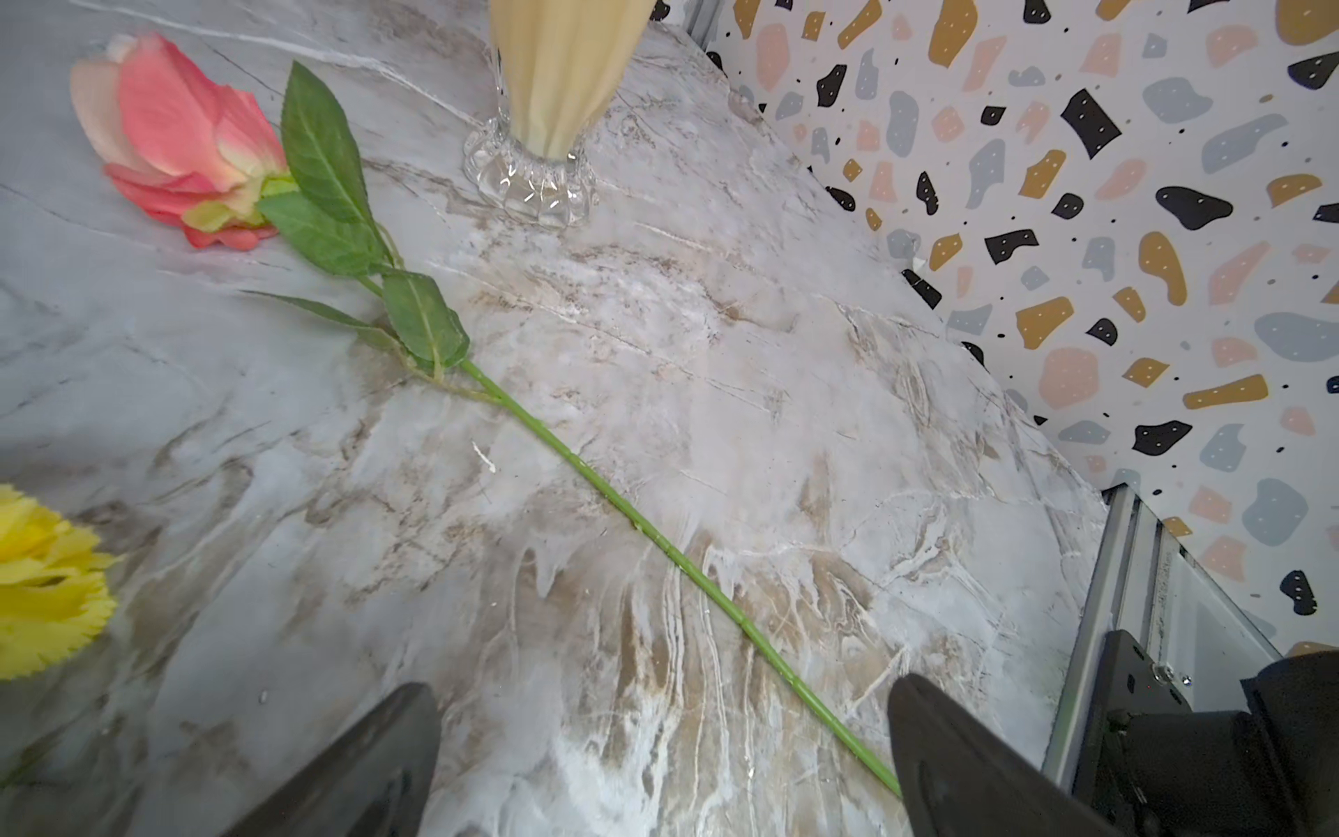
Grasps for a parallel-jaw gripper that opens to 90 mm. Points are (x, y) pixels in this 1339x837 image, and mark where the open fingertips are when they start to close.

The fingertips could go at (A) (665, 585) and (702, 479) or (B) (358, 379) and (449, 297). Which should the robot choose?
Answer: B

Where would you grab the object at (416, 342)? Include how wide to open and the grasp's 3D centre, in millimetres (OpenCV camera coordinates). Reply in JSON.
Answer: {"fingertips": [[392, 395], [477, 315]], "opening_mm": 59, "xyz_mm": [-105, -37, 221]}

